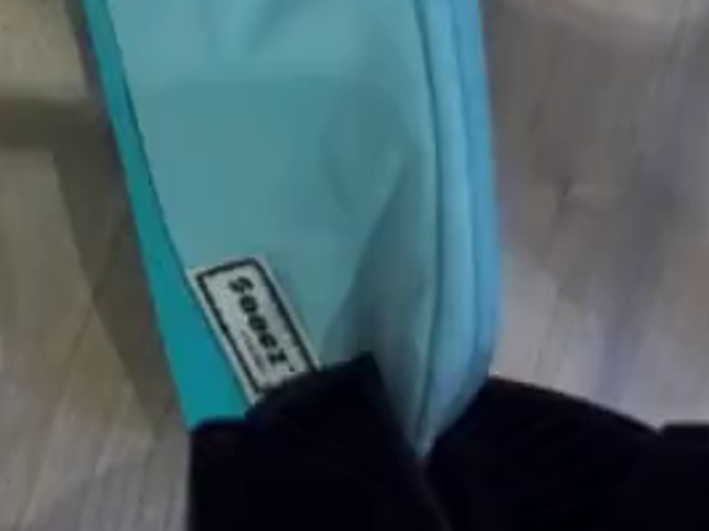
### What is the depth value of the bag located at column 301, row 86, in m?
0.191 m.

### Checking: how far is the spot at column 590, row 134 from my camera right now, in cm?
30.2 cm.

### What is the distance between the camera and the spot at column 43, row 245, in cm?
23.5 cm.

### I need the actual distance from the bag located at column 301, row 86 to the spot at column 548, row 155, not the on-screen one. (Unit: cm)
12.4 cm.

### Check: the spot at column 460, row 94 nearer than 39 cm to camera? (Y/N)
Y.

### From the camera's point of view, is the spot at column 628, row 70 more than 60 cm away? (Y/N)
N.

